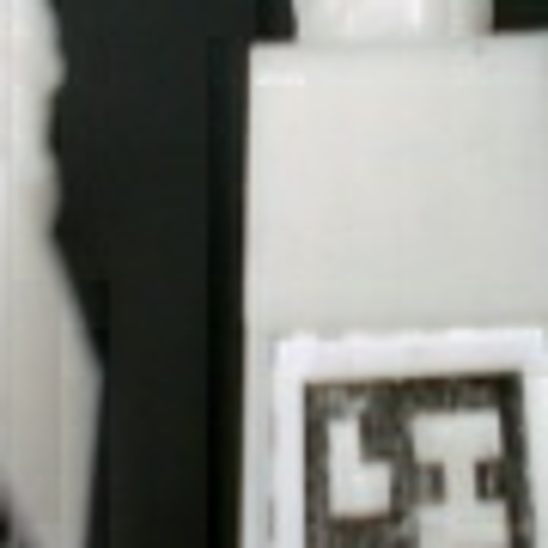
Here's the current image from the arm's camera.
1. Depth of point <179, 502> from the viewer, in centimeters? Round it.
13 centimeters.
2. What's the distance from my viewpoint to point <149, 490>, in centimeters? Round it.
13 centimeters.
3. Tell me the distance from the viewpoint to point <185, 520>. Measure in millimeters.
128 millimeters.
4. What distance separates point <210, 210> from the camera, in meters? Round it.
0.14 meters.
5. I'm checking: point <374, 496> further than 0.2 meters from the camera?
No.
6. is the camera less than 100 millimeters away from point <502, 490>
Yes.
